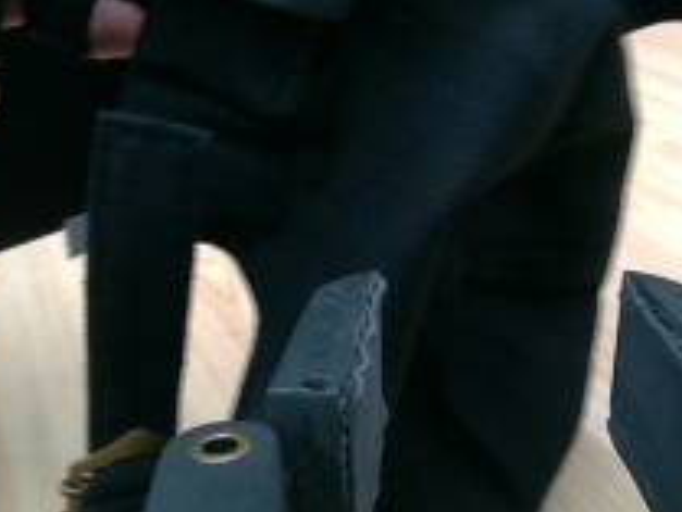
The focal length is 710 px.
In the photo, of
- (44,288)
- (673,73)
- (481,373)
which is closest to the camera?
(481,373)

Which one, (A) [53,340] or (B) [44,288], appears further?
(B) [44,288]

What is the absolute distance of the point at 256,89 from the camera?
0.143 m

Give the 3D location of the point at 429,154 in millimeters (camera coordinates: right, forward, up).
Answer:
(18, 143, 20)

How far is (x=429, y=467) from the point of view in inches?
8.45

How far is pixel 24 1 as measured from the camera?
0.172 m

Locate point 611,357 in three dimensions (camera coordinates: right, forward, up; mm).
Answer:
(118, 295, -44)

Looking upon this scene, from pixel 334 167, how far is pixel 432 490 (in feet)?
0.371

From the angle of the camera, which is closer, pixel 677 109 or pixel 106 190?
pixel 106 190

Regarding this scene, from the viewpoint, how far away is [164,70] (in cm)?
14.5

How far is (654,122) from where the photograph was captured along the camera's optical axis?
45.7 cm

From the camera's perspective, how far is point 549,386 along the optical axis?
21.8cm

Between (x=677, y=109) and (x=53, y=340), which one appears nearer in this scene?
(x=53, y=340)

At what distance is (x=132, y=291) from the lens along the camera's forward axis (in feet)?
0.466

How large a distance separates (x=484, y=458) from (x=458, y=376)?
29 millimetres

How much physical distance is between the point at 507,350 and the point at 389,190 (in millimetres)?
87

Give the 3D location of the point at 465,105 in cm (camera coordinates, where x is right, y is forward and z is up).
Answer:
(2.5, 13.9, 3.0)

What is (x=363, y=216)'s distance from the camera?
0.494 ft

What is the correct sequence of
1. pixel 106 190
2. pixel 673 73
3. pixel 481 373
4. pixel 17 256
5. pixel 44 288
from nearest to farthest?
1. pixel 106 190
2. pixel 481 373
3. pixel 44 288
4. pixel 17 256
5. pixel 673 73

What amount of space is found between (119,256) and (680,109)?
0.441 meters

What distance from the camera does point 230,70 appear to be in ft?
0.469

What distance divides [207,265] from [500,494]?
0.241 metres

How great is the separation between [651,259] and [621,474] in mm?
136
